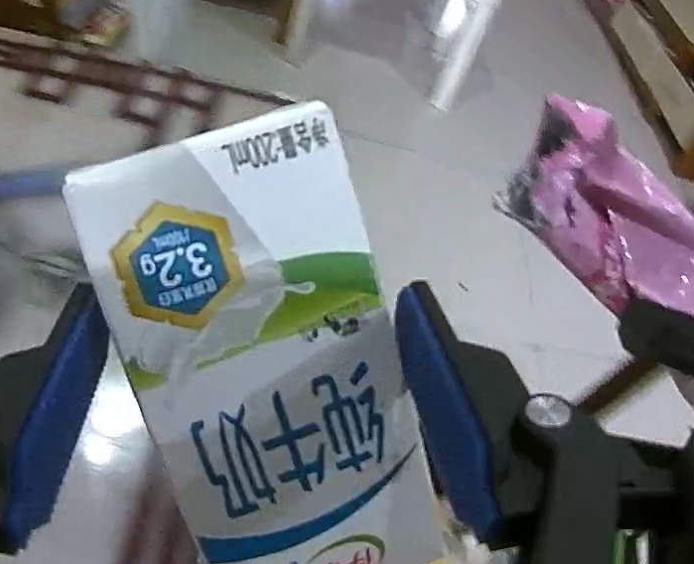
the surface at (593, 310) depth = 1549 millimetres.
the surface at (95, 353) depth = 104 millimetres.
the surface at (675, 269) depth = 199 millimetres.
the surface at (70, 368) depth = 93 millimetres.
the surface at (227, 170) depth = 104 millimetres.
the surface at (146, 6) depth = 454 millimetres.
